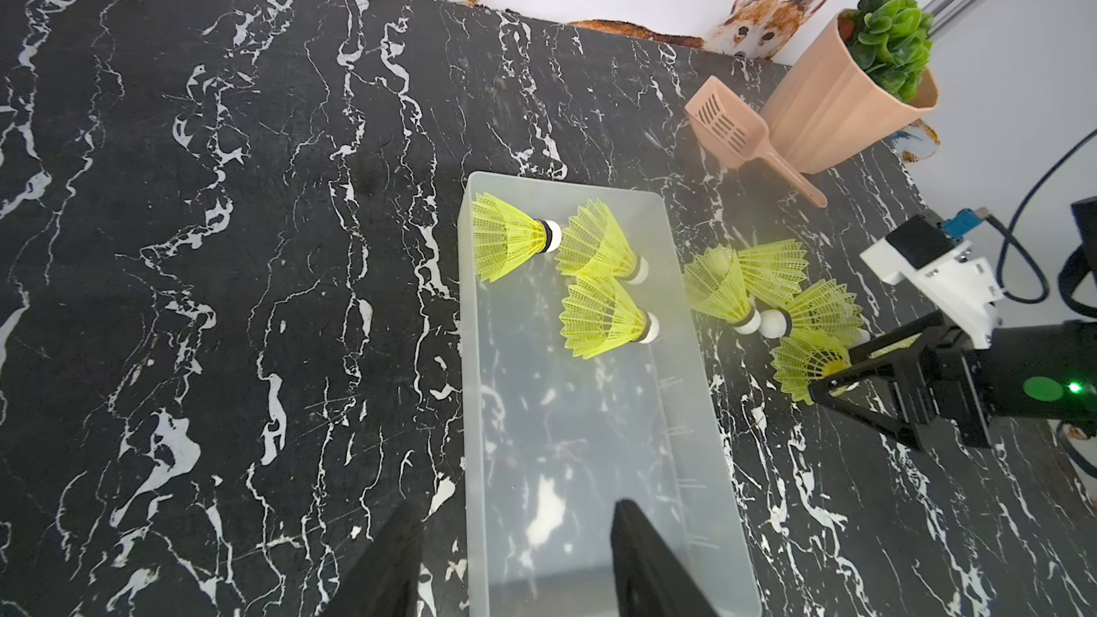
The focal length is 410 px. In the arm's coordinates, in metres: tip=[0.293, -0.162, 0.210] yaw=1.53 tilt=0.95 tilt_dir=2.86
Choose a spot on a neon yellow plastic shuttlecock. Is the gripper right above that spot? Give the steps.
Neon yellow plastic shuttlecock: at (603, 321)
Spot straight below the gripper: (427, 507)
Error right in the picture: about 0.112 m
Error up in the picture: about 0.115 m
Picture right, in the arm's axes = (cos(yaw), sin(yaw)) = (cos(1.53), sin(1.53)) = (0.041, 0.999)
Picture up, in the arm's axes = (-sin(yaw), cos(yaw)) = (-0.999, 0.041)
Move = error right * picture right + error up * picture up = 0.112 * (0.041, 0.999) + 0.115 * (-0.999, 0.041) = (-0.110, 0.117) m
New position = tip + move = (0.293, -0.162) + (-0.110, 0.117) = (0.183, -0.045) m
Distance to move = sqrt((-0.110)^2 + 0.117^2) = 0.161 m
Lined up (within 0.02 m)? 0.161 >= 0.02, so no
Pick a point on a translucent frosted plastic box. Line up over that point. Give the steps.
Translucent frosted plastic box: at (600, 430)
Spot straight below the gripper: (427, 507)
Error right in the picture: about 0.126 m
Error up in the picture: about 0.048 m
Picture right, in the arm's axes = (cos(yaw), sin(yaw)) = (cos(1.53), sin(1.53)) = (0.041, 0.999)
Picture up, in the arm's axes = (-sin(yaw), cos(yaw)) = (-0.999, 0.041)
Move = error right * picture right + error up * picture up = 0.126 * (0.041, 0.999) + 0.048 * (-0.999, 0.041) = (-0.043, 0.128) m
New position = tip + move = (0.293, -0.162) + (-0.043, 0.128) = (0.250, -0.034) m
Distance to move = sqrt((-0.043)^2 + 0.128^2) = 0.135 m
Already lined up (within 0.02 m)? 0.135 >= 0.02, so no
